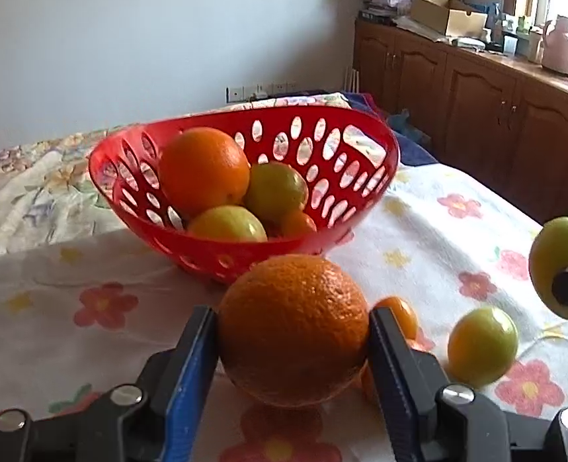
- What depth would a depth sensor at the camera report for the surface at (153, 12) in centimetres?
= 166.9
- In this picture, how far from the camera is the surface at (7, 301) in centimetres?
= 29.0
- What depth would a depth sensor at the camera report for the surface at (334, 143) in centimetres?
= 40.6
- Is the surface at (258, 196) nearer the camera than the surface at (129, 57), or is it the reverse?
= surface at (258, 196)
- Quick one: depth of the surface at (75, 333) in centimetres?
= 27.2
